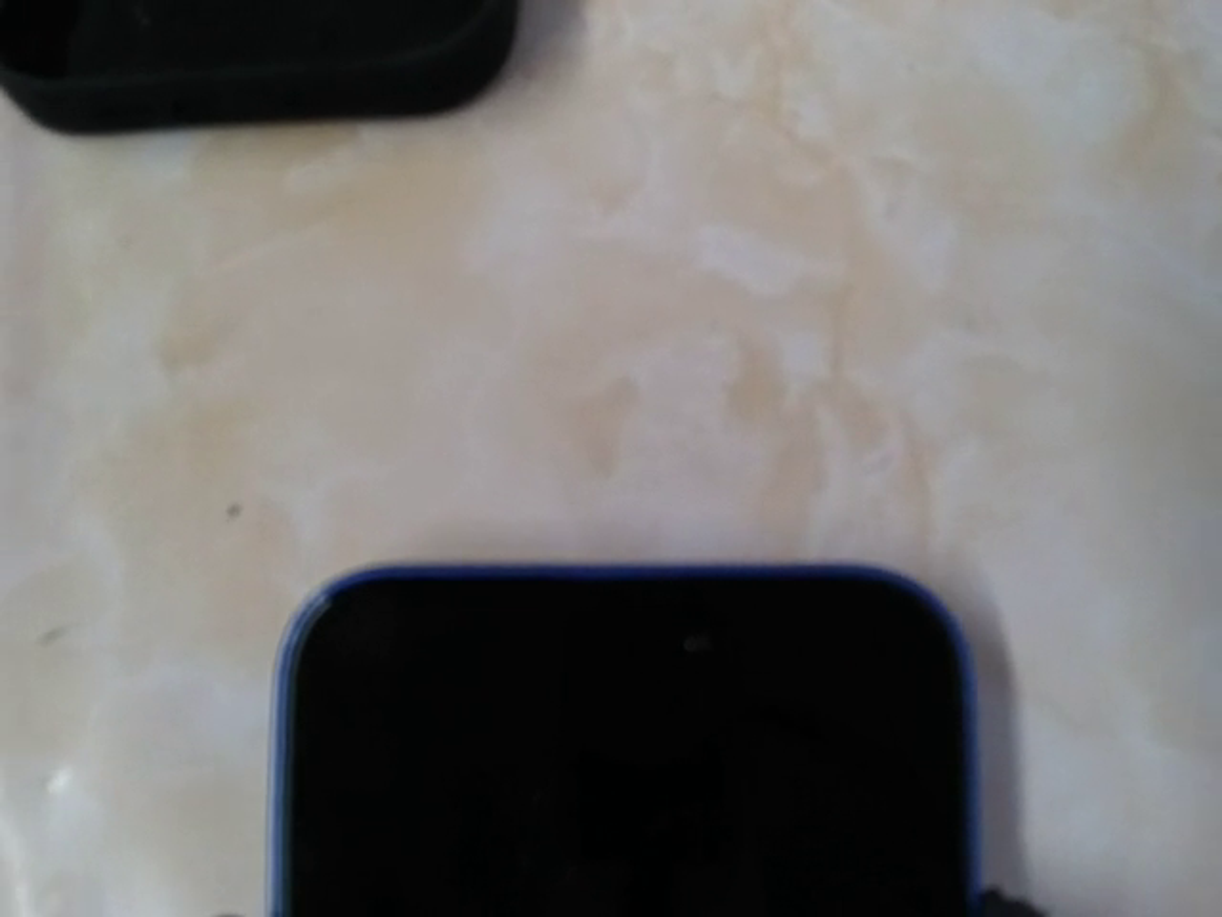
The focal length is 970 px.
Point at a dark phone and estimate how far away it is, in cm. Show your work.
Location: (531, 744)
Endpoints: (277, 742), (970, 742)
Span in pixels = 970 - 277 = 693 px
Actual span ≈ 6.9 cm
Depth = focal length * actual span / span in pixels = 970 * 6.9 / 693 = 9.7 cm
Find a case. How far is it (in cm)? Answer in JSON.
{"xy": [86, 65], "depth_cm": 12.4}
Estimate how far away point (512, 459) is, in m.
0.111
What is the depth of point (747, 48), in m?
0.125
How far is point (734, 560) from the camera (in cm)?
10.8
